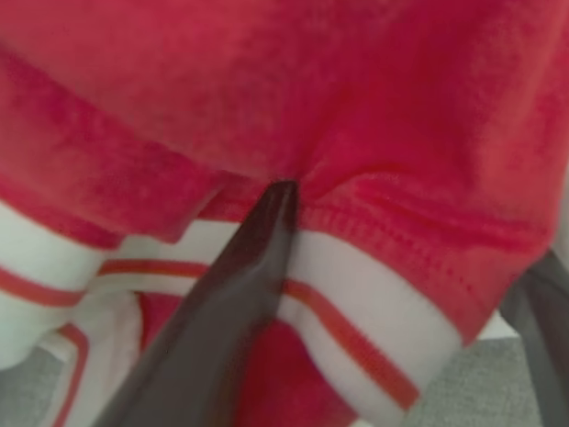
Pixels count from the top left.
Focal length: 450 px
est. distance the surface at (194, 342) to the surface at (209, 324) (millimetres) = 4
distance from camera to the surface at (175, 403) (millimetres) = 66
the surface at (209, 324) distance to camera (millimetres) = 74
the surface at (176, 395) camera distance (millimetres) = 67
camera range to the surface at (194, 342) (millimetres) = 72
